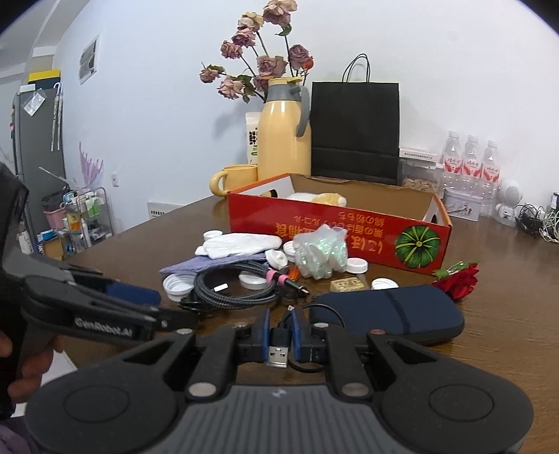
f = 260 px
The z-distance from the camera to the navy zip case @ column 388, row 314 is 7.6 inches.
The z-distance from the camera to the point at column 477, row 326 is 8.1 inches.
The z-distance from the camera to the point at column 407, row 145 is 25.8 inches.
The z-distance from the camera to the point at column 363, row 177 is 25.7 inches.
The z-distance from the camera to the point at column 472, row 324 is 8.2 inches.
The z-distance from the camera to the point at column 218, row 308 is 9.8 inches.
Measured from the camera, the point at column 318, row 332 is 3.9 inches away.
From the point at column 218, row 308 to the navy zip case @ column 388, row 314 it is 6.2 inches.
